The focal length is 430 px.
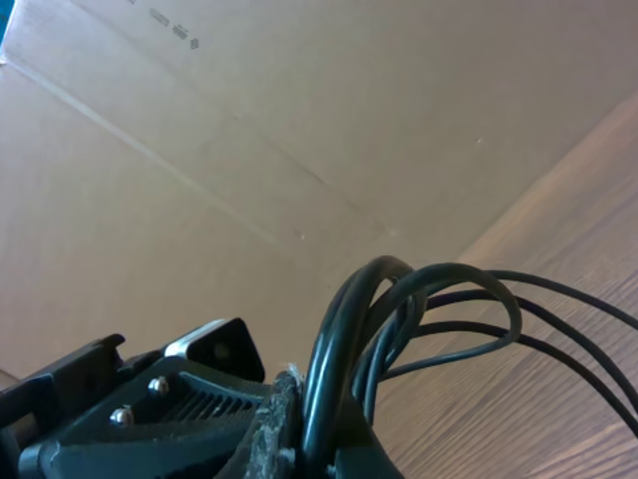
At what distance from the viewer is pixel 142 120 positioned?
2.178ft

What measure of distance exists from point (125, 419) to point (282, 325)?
0.68 m

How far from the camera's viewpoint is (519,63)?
56.9 cm

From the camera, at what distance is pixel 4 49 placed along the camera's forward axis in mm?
638

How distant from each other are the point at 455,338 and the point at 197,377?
48.4 centimetres

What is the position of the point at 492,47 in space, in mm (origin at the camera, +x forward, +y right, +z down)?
(564, 229, -254)

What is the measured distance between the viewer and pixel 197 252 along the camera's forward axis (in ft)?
2.51

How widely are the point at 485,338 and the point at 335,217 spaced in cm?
29.5

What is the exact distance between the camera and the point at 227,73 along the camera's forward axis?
616mm

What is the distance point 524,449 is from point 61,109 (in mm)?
765

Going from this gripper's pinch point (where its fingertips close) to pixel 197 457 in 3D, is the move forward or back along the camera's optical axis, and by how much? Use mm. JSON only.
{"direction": "forward", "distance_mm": 34}

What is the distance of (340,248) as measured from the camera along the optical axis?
2.396 ft

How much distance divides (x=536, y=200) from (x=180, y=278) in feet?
2.01

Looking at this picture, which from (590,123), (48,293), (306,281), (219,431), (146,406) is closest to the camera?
(219,431)

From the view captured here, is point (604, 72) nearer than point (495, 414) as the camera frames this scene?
No

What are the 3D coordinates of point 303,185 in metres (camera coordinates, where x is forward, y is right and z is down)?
(0.685, -0.024, -0.085)

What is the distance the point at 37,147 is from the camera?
2.320ft

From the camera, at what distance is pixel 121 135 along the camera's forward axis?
679 mm

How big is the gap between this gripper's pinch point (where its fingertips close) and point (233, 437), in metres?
0.05

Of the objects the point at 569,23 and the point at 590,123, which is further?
the point at 590,123

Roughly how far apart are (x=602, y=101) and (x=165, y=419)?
659 millimetres

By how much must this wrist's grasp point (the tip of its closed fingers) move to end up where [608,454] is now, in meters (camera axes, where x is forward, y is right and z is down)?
(0.240, 0.227, 0.135)

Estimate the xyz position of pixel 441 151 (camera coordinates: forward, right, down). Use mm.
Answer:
(635, 182, -130)

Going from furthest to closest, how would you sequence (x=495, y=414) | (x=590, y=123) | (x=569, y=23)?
(x=590, y=123) → (x=569, y=23) → (x=495, y=414)

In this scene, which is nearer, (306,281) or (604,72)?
(604,72)

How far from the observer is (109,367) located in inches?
7.20

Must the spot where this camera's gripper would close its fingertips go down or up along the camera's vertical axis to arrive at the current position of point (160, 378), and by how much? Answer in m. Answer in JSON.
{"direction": "down", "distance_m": 0.021}
